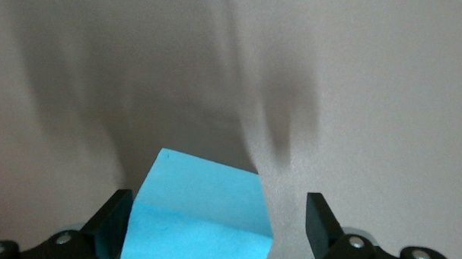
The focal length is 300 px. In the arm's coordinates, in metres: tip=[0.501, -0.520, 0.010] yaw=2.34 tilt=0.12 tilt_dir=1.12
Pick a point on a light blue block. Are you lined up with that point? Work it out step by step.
Light blue block: at (195, 220)
Going straight down, the gripper lands at: (220, 207)
Gap right in the picture ~ -0.008 m
Gap up in the picture ~ 0.022 m, ignoring height (the point only appears below the landing spot because of the viewpoint)
Picture right, in the arm's axes = (cos(yaw), sin(yaw)) = (cos(2.34), sin(2.34)) = (-0.696, 0.718)
Picture up, in the arm's axes = (-sin(yaw), cos(yaw)) = (-0.718, -0.696)
Move = gap right * picture right + gap up * picture up = -0.008 * (-0.696, 0.718) + 0.022 * (-0.718, -0.696) = (-0.010, -0.021) m
Target = tip + move = (0.501, -0.520) + (-0.010, -0.021) = (0.491, -0.541) m
Length of the move = sqrt((-0.010)**2 + (-0.021)**2) = 0.023 m
Lined up (within 0.02 m)? 0.023 >= 0.02, so no
